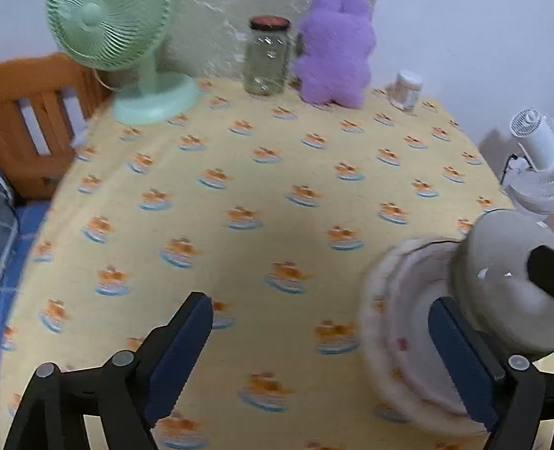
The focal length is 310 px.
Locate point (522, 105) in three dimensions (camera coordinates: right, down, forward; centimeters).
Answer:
(68.4, -34.1, 60.8)

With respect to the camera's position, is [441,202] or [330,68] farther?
[330,68]

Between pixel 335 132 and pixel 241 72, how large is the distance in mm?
264

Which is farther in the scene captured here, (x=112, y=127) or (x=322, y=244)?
(x=112, y=127)

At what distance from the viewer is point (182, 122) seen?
46.3cm

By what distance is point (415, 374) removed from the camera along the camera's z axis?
0.197 metres

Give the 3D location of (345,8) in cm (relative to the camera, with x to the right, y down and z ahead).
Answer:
(11.1, -39.3, 44.3)

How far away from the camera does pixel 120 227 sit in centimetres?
32.8

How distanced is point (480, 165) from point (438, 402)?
44.4 centimetres

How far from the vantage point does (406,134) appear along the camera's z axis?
488 mm

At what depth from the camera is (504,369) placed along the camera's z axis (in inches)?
2.36

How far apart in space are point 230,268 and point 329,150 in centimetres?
23.8

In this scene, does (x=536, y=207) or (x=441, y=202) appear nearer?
(x=441, y=202)

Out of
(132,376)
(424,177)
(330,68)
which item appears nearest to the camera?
(132,376)

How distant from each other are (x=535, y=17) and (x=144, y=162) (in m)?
0.893

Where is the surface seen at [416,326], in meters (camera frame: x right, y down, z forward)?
(0.123, 0.094, 0.244)

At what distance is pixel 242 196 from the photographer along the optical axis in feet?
1.216

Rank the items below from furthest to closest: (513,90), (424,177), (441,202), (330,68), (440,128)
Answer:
1. (513,90)
2. (440,128)
3. (330,68)
4. (424,177)
5. (441,202)

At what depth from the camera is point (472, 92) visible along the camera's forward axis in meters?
0.599

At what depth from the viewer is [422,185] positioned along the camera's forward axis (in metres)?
0.405

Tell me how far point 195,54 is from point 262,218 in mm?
414

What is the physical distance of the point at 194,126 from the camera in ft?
1.505

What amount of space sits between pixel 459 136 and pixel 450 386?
1.638ft
